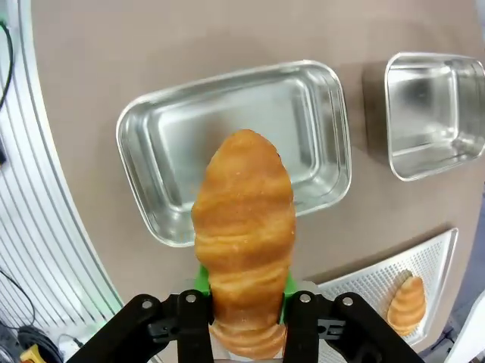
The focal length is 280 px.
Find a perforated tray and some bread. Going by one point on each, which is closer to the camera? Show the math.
Perforated tray: pixel (377, 281), depth ≈ 36.5 cm
Bread: pixel (243, 209), depth ≈ 10.4 cm
Depths: 10.4 < 36.5
Answer: bread
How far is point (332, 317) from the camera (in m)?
0.10
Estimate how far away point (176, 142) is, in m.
0.25
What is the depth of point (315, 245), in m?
0.32
